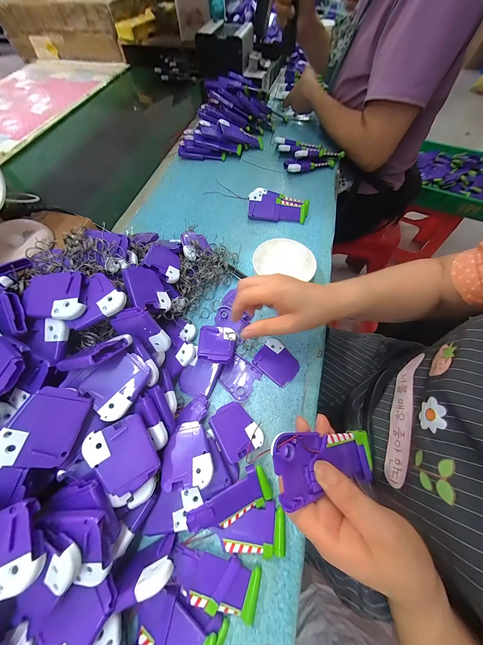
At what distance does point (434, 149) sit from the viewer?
3.088 ft

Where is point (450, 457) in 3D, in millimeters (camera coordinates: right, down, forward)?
(193, 125, 195)

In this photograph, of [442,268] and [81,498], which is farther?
[442,268]

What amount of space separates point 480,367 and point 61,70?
1.464 meters

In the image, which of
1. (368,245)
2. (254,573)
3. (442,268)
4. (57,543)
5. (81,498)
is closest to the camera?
(57,543)

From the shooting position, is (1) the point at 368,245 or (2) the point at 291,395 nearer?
(2) the point at 291,395

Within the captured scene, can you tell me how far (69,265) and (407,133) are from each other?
0.712 metres

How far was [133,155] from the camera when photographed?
122.9 cm

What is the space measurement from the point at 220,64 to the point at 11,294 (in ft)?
2.584

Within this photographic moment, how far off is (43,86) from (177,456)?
1264mm

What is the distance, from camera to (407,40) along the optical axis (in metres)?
0.431

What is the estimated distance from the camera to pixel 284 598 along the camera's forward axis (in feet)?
0.682

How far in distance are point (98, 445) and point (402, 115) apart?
740 mm

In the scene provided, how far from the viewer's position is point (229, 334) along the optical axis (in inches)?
12.28

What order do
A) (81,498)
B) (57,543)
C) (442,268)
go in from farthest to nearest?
(442,268)
(81,498)
(57,543)

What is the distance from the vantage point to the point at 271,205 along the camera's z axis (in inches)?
17.03

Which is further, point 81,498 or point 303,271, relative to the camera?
point 303,271

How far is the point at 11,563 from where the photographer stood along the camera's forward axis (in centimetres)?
14.7

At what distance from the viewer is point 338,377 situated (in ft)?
1.261

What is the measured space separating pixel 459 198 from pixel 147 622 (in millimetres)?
1349

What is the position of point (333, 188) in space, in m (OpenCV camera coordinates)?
(0.215, -0.315, 0.495)

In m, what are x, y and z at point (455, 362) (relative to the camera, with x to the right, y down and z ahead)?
(0.217, 0.041, 0.215)

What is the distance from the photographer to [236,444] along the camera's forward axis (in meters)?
0.246
